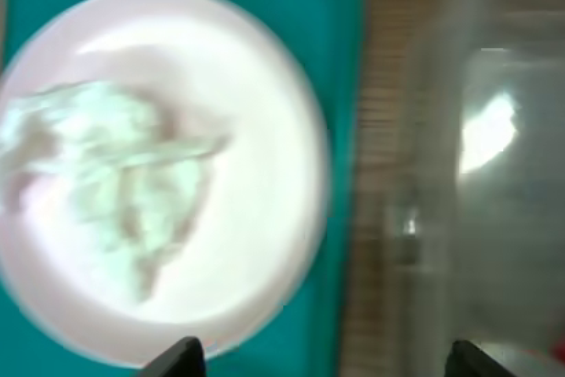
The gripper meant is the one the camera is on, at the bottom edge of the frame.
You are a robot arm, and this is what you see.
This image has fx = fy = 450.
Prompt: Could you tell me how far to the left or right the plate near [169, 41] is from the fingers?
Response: Left by 7.6 cm

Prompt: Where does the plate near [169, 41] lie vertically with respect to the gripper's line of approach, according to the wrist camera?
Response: Up by 5.1 cm

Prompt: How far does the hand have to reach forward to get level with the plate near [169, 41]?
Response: Approximately 15.7 cm

